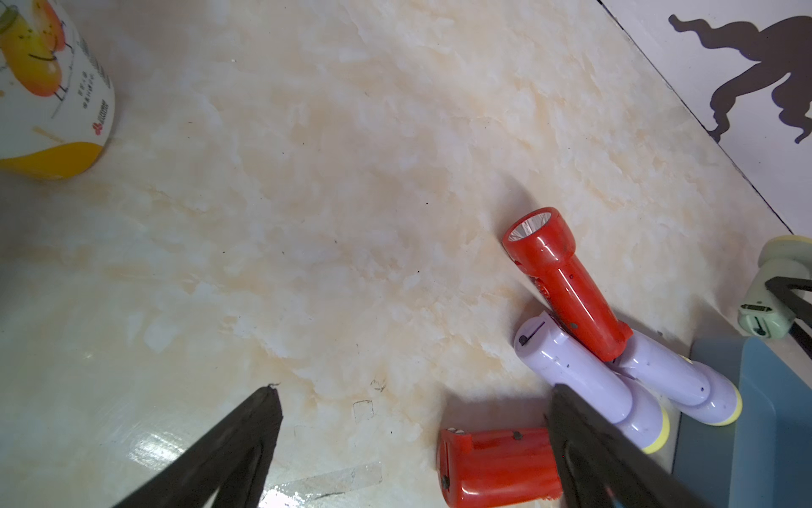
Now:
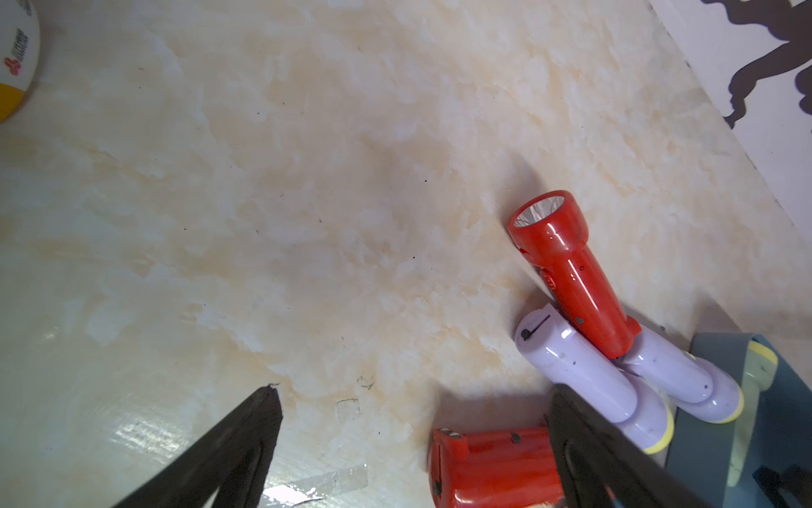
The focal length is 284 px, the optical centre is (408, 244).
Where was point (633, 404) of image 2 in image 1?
[628, 405]
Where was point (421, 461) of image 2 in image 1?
[431, 459]
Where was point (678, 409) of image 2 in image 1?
[680, 413]
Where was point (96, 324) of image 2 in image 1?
[152, 335]
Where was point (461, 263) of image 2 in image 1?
[461, 276]
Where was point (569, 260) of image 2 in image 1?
[559, 270]
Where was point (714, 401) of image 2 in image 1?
[713, 404]
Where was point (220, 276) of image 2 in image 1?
[252, 292]
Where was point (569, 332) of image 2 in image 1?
[562, 336]
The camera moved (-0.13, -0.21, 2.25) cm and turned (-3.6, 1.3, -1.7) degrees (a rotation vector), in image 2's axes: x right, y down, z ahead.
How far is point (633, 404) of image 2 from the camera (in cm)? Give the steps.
In image 1: (628, 405)
Lens distortion: small, but non-square pixels can throw off triangulation
Depth by eye ≈ 19.1 cm
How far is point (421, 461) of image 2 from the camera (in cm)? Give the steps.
In image 1: (431, 459)
Lens distortion: small, but non-square pixels can throw off triangulation
Depth by eye ≈ 17.1 cm
